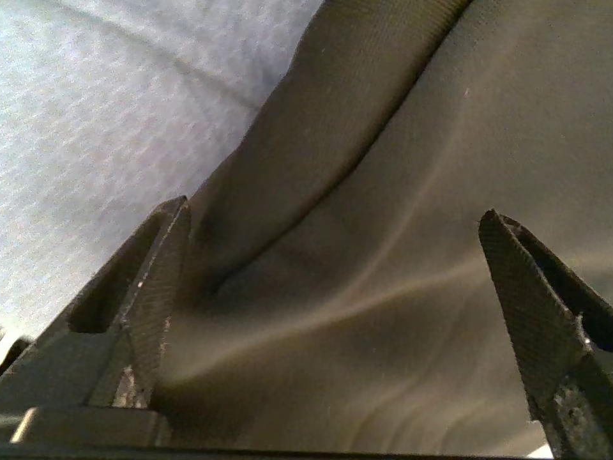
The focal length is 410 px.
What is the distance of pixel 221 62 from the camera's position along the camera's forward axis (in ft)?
0.447

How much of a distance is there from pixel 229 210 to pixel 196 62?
0.050 m

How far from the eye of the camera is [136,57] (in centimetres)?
12.7

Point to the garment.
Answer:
[401, 192]

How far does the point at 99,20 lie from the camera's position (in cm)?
11.8

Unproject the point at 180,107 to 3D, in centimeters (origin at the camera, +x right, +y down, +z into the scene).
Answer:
(-4.4, -4.2, 14.1)

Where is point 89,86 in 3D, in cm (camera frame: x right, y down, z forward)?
(-6.9, -4.5, 12.8)

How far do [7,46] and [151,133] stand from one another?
4.6cm

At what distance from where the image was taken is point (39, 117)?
129mm

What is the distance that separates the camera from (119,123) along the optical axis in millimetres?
138

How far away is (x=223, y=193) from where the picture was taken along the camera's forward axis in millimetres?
140

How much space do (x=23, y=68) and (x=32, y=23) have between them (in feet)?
0.045

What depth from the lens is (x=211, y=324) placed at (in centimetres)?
14.3

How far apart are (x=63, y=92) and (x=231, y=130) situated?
0.054m

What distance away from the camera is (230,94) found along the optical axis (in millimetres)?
142
